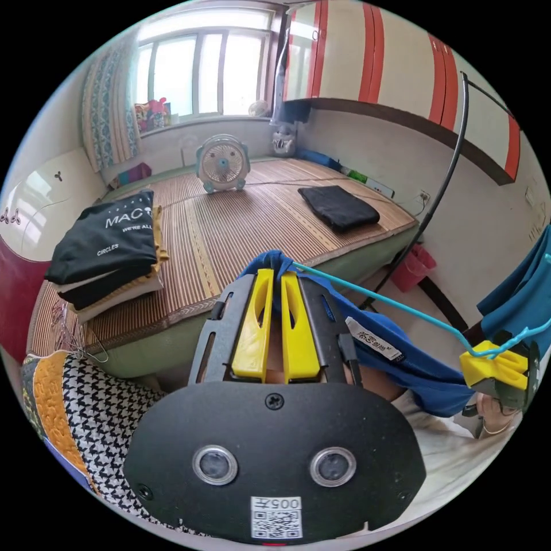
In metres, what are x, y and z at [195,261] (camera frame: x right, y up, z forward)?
(-0.326, 0.069, 0.594)

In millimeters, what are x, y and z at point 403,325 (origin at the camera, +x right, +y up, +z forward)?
(1132, -420, 1155)

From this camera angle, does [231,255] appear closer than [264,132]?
Yes

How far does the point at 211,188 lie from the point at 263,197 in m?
0.375

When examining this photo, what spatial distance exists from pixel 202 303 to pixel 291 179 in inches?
50.16

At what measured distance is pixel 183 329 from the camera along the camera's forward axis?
1.476 feet

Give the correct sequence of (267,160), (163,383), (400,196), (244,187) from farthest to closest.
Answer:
1. (267,160)
2. (400,196)
3. (244,187)
4. (163,383)

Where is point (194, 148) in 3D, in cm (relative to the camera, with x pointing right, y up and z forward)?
(-108.4, 169.4, 152.9)

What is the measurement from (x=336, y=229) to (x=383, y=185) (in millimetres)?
1422

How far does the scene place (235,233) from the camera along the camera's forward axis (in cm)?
72.0

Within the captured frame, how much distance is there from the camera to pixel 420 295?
56.11 inches

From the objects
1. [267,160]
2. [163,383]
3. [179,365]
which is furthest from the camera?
[267,160]

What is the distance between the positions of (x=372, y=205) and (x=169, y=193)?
5.433 feet

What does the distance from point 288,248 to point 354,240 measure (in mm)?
353

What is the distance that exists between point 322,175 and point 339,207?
2.810 ft

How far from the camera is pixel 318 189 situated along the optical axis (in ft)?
3.203

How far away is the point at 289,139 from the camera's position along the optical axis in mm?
1778

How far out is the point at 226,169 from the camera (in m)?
0.929

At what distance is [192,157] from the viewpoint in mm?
1605

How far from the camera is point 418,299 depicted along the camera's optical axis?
138.9 centimetres

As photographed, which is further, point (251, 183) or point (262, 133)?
point (262, 133)

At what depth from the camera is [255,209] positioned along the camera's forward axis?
2.868ft

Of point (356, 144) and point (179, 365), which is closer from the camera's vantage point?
point (179, 365)
